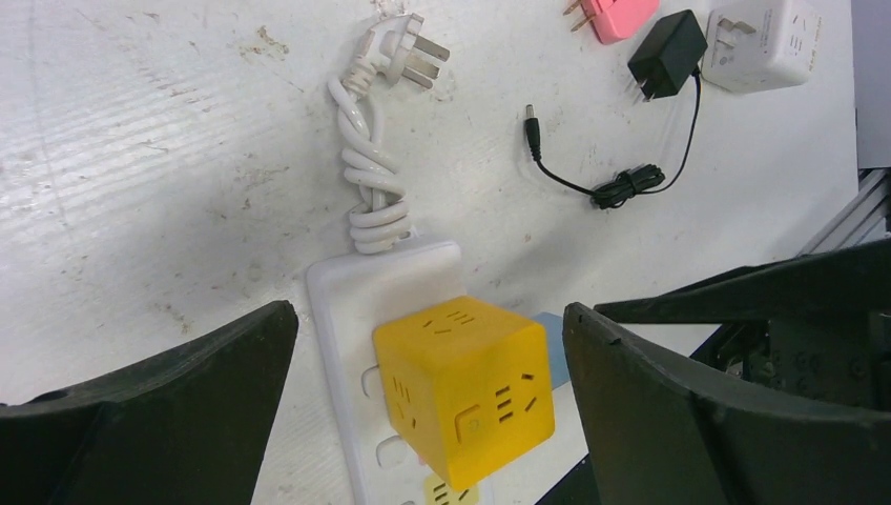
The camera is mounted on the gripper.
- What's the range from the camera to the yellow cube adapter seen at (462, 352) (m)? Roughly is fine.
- Roughly 0.18 metres.
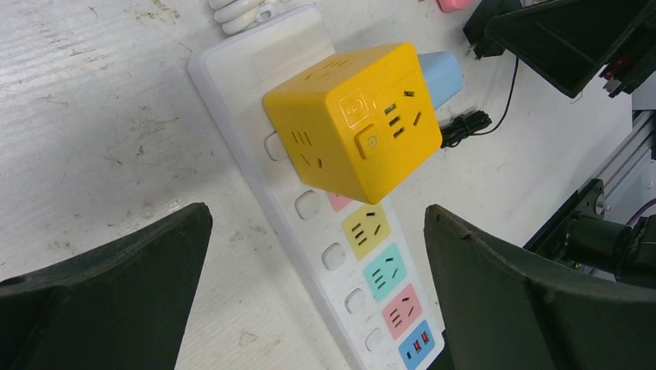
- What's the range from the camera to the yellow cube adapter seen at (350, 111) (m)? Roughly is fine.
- Roughly 0.16 metres.
